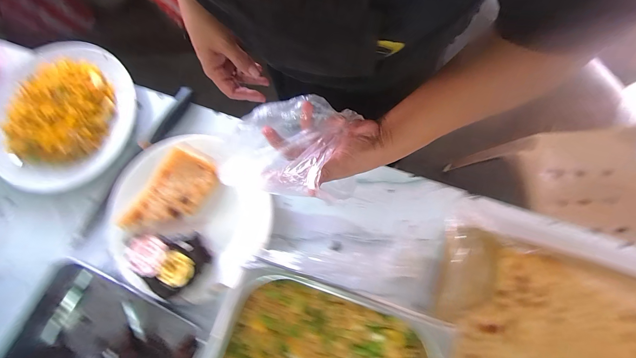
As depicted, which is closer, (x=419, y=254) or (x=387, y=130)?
(x=387, y=130)

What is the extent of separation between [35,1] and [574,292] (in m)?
1.89

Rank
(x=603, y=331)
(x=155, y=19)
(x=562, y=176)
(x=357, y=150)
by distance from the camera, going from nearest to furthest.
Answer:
(x=357, y=150)
(x=603, y=331)
(x=562, y=176)
(x=155, y=19)

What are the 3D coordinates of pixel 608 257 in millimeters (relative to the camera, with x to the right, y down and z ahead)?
(434, 118, 401)

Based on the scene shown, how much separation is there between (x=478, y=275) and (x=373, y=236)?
0.16m

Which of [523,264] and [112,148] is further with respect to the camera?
[112,148]

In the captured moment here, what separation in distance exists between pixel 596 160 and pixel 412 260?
745 mm

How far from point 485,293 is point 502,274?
37 mm

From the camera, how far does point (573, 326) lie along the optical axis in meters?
0.37

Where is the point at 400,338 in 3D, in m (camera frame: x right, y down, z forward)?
(0.107, 0.207, 0.348)

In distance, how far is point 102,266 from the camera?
1.397ft

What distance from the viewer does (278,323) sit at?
36.2cm

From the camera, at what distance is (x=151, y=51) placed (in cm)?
141.6

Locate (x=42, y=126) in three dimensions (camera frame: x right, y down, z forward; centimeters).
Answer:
(-44.9, -8.5, 44.0)

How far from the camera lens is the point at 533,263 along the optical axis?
381 millimetres

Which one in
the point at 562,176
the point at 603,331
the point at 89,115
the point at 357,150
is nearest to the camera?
the point at 357,150

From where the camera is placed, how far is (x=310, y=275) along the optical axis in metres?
0.35

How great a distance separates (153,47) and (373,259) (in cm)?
162.0

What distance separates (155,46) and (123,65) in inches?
46.66

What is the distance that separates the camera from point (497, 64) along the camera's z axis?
0.850ft

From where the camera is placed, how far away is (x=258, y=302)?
0.37 meters

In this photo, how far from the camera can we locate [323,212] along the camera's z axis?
0.44 m

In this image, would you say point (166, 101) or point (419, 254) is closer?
point (419, 254)
